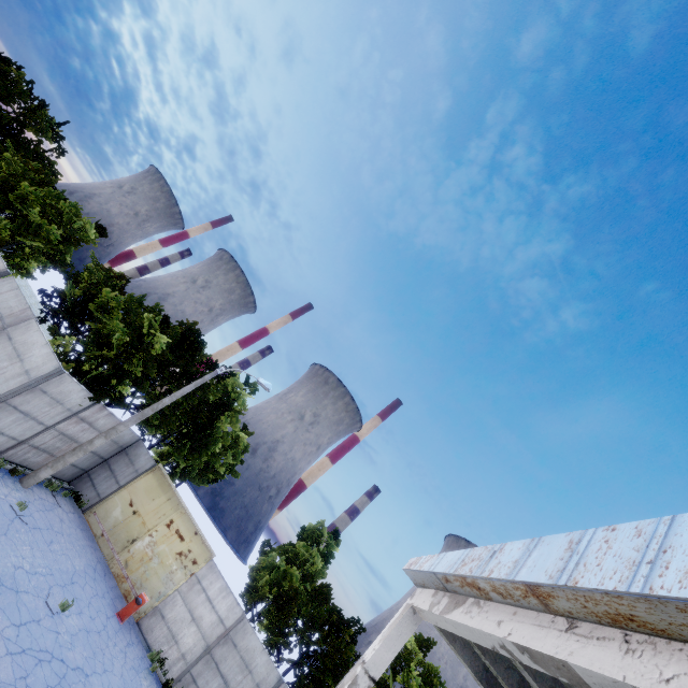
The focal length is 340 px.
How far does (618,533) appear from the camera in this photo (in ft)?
10.6

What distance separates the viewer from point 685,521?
2.77 m

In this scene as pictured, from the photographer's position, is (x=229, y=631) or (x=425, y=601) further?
(x=229, y=631)

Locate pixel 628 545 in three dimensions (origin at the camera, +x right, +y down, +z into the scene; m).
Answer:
(2.49, 1.77, 3.02)

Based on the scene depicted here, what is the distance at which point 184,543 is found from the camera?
17328mm

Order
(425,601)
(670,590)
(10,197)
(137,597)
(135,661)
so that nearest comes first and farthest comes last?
(670,590) < (425,601) < (135,661) < (137,597) < (10,197)

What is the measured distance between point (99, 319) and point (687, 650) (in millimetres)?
20704

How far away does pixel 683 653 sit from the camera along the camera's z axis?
2426 millimetres

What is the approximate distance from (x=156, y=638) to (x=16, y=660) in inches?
333

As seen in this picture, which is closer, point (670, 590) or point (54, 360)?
point (670, 590)

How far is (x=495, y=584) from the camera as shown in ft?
14.1

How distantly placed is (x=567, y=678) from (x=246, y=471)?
83169 mm

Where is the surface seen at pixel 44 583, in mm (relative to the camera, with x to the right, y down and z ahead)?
(-9934, 7936, 11414)

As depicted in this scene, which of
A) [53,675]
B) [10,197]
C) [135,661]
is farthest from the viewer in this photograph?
[10,197]

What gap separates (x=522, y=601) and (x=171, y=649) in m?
18.2

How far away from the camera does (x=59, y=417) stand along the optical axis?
45.7 ft

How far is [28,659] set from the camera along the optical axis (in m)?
9.00

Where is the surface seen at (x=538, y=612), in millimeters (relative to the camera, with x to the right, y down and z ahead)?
(2163, 2989, 3834)

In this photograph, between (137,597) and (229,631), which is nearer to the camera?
(137,597)

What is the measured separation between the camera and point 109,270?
1900 centimetres

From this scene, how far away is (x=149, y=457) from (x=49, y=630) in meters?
9.21

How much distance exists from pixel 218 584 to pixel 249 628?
241 cm

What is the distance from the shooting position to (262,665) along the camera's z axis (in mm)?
15375
